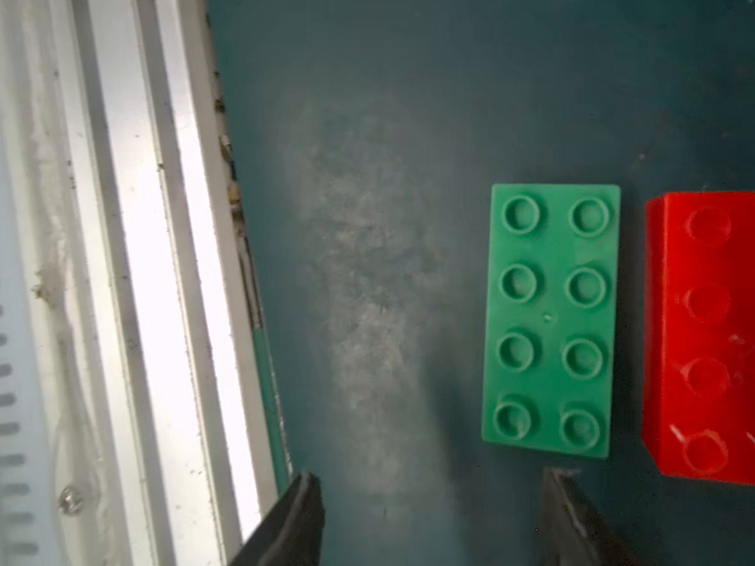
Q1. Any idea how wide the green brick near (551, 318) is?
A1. About 1.2 inches.

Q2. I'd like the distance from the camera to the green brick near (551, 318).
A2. 4.3 inches, roughly.

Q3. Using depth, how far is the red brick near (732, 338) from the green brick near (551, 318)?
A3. That's roughly 1.5 inches.

